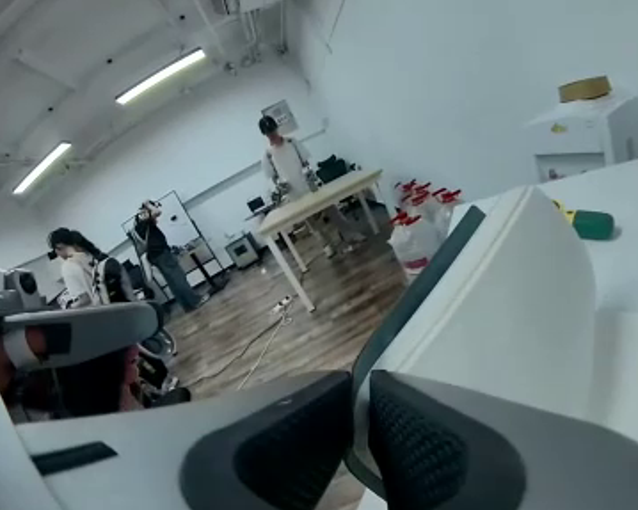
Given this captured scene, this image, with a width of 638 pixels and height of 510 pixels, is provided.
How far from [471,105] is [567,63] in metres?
0.636

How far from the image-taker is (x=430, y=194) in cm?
162.7

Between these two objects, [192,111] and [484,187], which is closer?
[484,187]

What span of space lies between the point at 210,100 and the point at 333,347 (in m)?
4.616

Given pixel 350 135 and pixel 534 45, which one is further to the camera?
pixel 350 135

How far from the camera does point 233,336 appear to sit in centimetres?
251.3

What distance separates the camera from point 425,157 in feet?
6.494

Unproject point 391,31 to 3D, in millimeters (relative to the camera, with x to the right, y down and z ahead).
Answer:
(441, -1500, 1406)

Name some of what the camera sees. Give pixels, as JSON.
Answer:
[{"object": "cover", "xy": [482, 304]}]

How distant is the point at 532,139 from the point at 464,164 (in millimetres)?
958

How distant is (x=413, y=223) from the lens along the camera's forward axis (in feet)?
4.907

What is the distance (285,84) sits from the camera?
430.0 centimetres

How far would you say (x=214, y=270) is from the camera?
4782mm

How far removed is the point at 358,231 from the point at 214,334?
1967mm

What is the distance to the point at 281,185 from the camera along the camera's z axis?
286.7cm

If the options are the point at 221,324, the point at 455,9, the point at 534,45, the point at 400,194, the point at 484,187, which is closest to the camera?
the point at 534,45

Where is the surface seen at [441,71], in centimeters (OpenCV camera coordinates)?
(67.5, -105.1, 123.0)

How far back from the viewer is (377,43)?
1655 millimetres
